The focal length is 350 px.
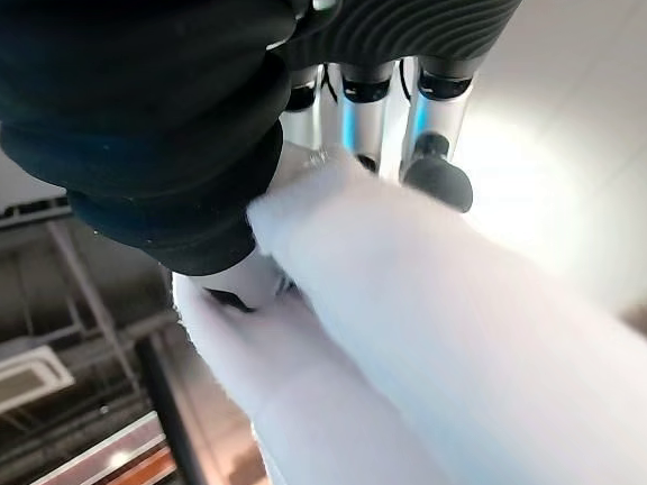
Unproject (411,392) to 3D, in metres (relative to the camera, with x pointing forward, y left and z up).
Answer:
(0.083, -0.021, -0.035)

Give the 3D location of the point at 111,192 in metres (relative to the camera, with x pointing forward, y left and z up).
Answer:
(0.065, 0.040, 0.009)

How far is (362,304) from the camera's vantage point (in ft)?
0.256

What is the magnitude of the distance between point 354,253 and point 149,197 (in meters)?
0.045

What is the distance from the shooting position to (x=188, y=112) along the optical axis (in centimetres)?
5.9

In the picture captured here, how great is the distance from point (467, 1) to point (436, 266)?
0.062 metres

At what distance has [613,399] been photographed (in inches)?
2.55

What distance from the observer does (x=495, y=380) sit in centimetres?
6.6

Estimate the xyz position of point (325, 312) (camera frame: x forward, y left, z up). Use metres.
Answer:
(0.085, 0.000, -0.017)

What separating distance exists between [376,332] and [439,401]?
0.019m

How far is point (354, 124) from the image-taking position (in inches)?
5.85

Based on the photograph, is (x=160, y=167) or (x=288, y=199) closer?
(x=160, y=167)

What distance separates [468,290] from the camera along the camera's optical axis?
2.89 inches

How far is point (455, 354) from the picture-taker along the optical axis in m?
0.069

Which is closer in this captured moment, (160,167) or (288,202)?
(160,167)

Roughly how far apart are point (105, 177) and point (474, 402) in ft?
0.258

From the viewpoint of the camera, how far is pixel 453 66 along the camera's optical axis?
11.3 centimetres

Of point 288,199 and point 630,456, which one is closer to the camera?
point 630,456

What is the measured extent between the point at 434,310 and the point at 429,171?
82 mm

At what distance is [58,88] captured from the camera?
0.049 meters
